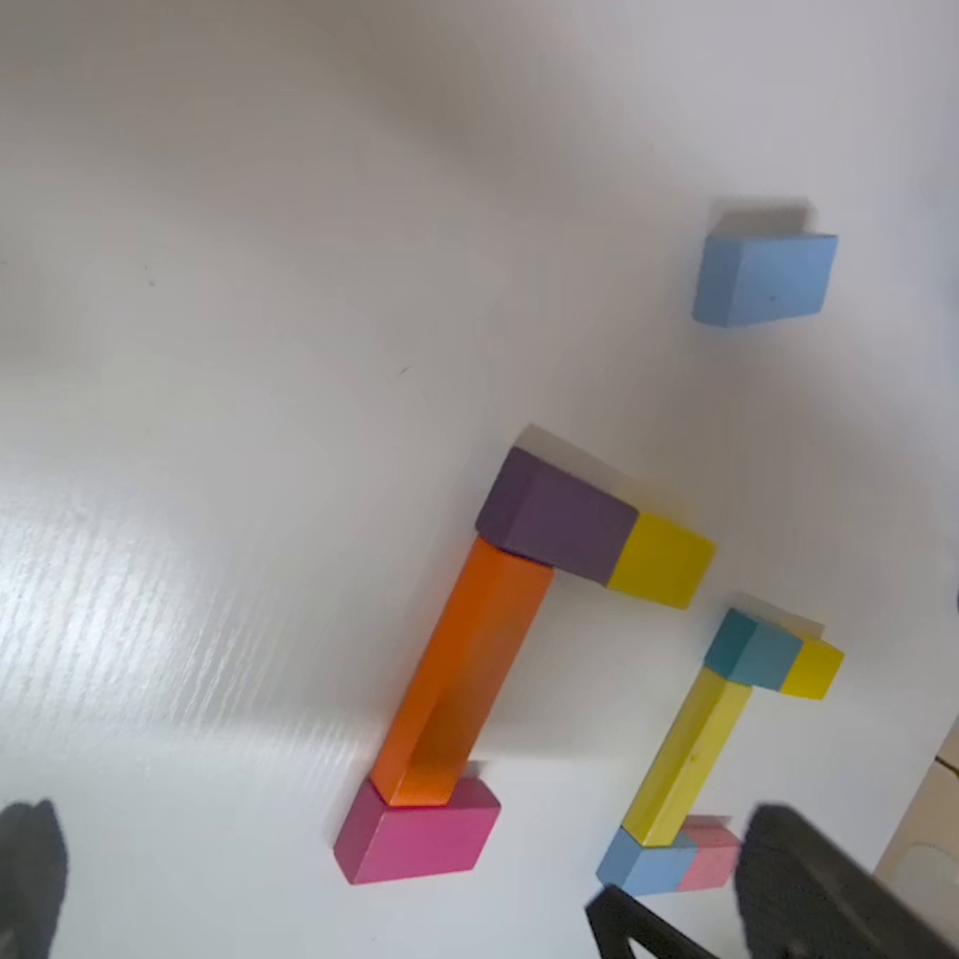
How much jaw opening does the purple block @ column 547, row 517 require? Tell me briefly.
Somewhere near 0.029 m.
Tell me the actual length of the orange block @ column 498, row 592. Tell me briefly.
0.088 m end to end.
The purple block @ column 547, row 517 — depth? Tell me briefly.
0.229 m, roughly.
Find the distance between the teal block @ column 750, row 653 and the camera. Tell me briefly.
About 0.339 m from the camera.
